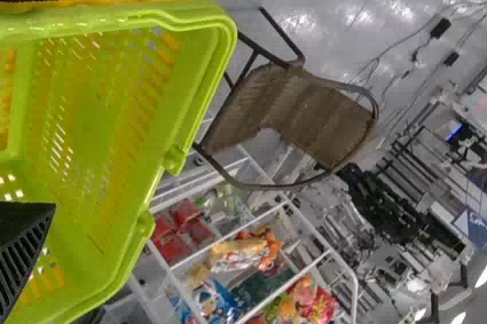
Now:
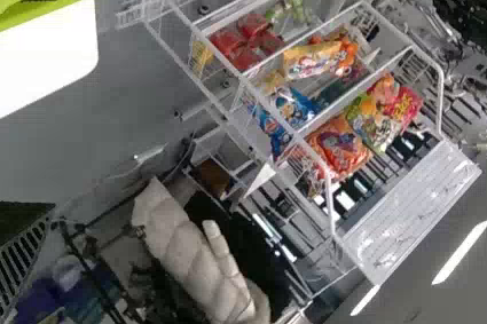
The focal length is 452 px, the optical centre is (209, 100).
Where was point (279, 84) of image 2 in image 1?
[204, 277]
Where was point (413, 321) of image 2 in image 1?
out of view
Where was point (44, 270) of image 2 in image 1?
out of view
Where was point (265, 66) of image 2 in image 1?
[193, 260]
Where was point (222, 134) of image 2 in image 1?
[135, 302]
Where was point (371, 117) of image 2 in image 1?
[290, 319]
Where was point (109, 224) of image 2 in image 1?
out of view
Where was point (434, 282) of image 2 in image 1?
out of view
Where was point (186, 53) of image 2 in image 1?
hidden
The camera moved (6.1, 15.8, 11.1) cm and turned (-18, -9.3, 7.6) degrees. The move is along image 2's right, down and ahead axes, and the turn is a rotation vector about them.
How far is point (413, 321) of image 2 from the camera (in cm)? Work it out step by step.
Match in image 1: out of view, so can't triangulate
Depth ≈ 531.4 cm
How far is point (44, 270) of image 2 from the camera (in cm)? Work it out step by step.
Match in image 1: out of view, so can't triangulate
Depth ≈ 368.8 cm
